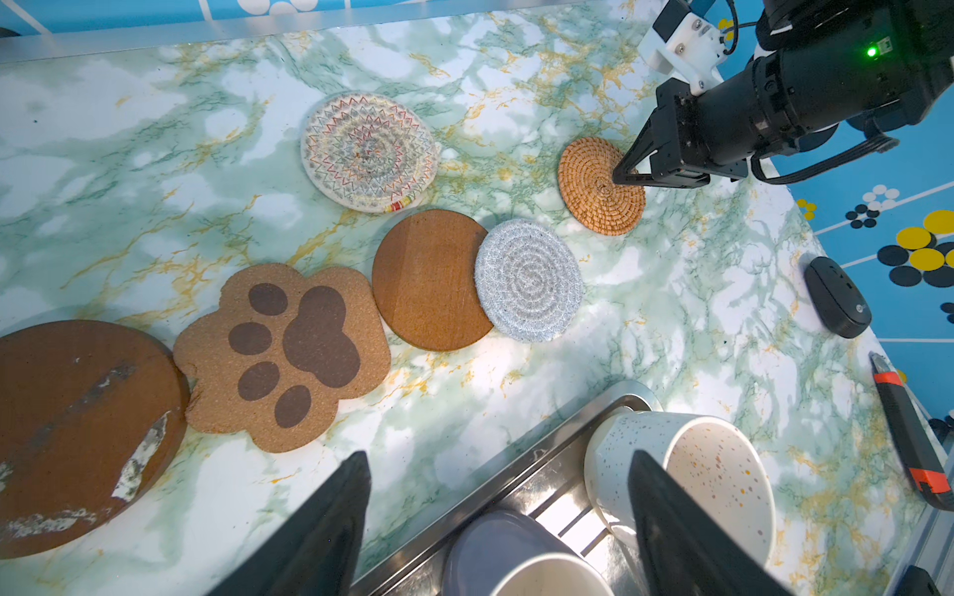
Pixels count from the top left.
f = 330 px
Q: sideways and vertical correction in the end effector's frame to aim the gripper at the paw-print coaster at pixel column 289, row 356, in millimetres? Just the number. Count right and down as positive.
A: -137, 57
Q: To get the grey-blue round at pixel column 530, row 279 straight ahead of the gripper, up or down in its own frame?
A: down
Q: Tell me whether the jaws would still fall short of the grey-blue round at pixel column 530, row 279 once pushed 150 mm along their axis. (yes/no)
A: Yes.
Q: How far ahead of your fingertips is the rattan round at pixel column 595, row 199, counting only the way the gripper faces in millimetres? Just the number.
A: 281
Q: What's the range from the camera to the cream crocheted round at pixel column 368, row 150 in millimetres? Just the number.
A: 281
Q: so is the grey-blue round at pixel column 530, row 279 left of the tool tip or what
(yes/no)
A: No.
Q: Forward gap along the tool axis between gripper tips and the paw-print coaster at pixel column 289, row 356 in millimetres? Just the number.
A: 117
